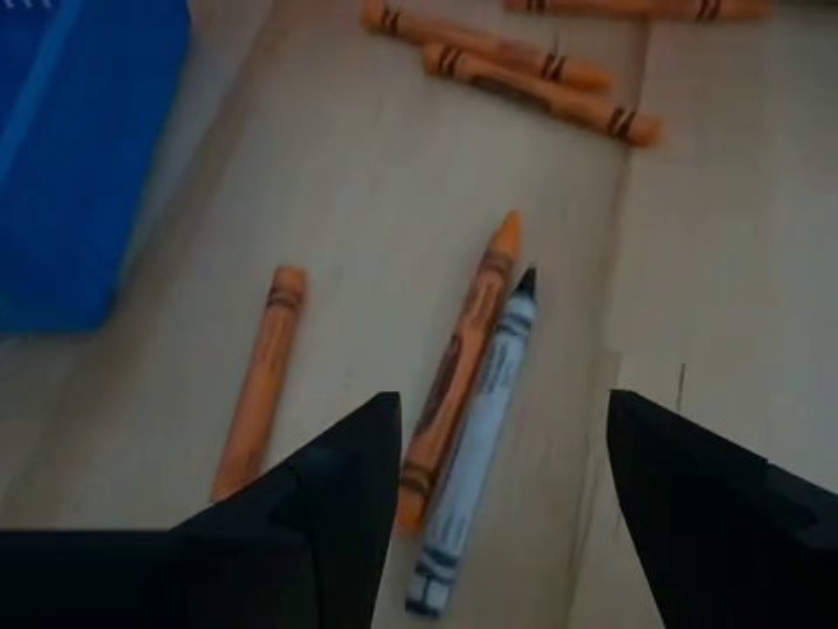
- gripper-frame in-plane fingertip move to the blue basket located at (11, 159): left: 0.097 m and up: 0.046 m
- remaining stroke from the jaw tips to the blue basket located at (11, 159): 0.018 m
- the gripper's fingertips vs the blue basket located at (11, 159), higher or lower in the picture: lower
